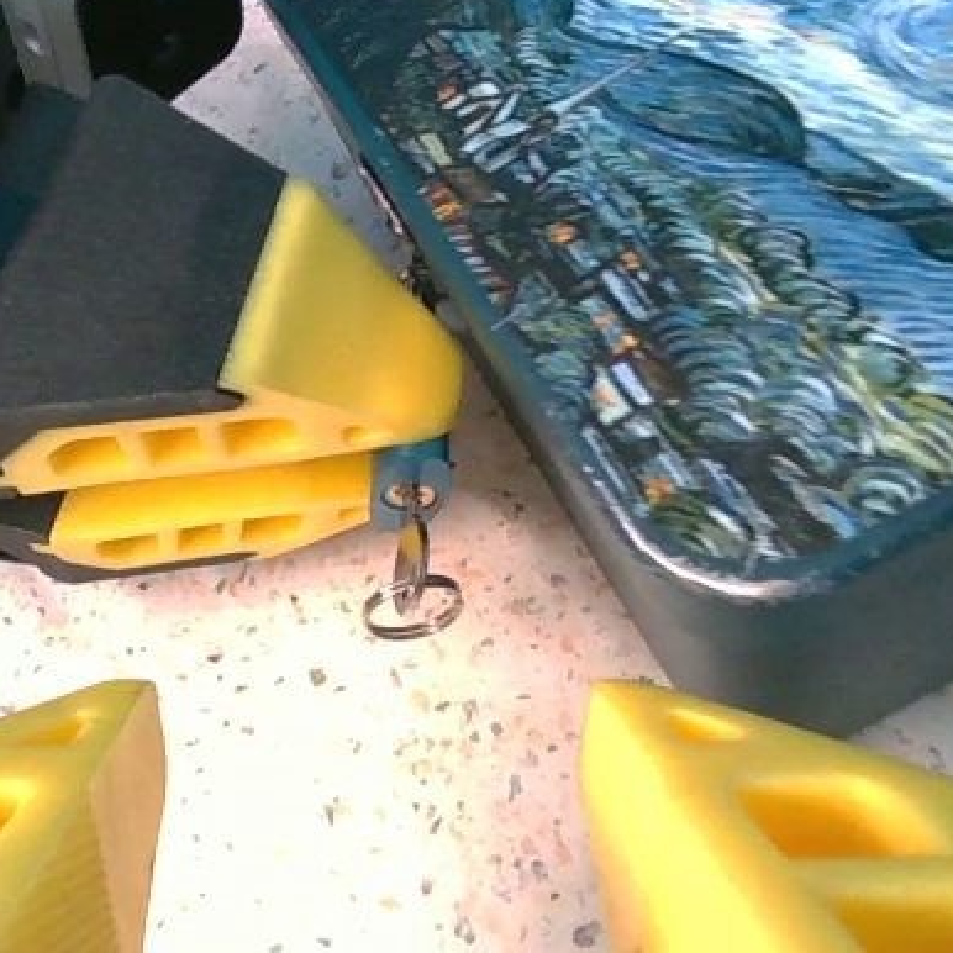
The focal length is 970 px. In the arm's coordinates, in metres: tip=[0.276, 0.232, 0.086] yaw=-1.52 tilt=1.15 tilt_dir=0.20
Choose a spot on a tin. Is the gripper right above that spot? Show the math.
Tin: pixel (749, 164)
Spot straight below the gripper: (532, 876)
Error right in the image ~ 0.050 m
Error up in the image ~ 0.064 m
Image right, in the arm's axes = (cos(yaw), sin(yaw)) = (cos(-1.52), sin(-1.52)) = (0.051, -0.999)
Image up, in the arm's axes = (-sin(yaw), cos(yaw)) = (0.999, 0.051)
Move = error right * image right + error up * image up = 0.050 * (0.051, -0.999) + 0.064 * (0.999, 0.051) = (0.066, -0.047) m
Target = tip + move = (0.276, 0.232) + (0.066, -0.047) = (0.342, 0.185) m
Distance to move = sqrt(0.066**2 + (-0.047)**2) = 0.081 m
Lined up (within 0.02 m)? 0.081 >= 0.02, so no
